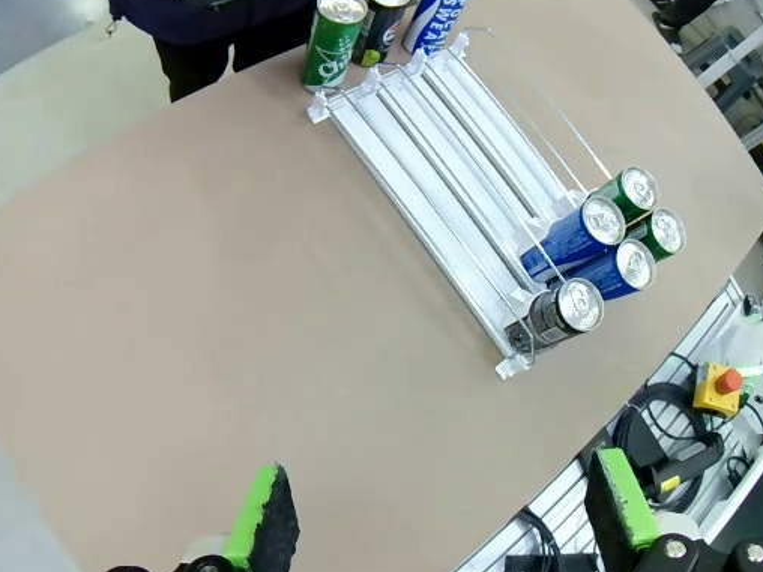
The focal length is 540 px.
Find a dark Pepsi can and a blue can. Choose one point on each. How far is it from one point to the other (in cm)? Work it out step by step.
Dark Pepsi can: pixel (625, 269), depth ≈ 50.2 cm
Blue can: pixel (595, 227), depth ≈ 50.3 cm
Gap in the image plane ≈ 5.1 cm
Depth gap = 50.3 − 50.2 = 0.1 cm
Straight-line distance = √(gap in the image plane² + depth gap²) = √(5.1² + 0.1²) = 5.1 cm
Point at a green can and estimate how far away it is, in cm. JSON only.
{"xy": [341, 9], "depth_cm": 48.3}
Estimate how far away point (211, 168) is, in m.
0.545
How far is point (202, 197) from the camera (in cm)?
53.7
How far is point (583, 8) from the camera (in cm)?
78.5
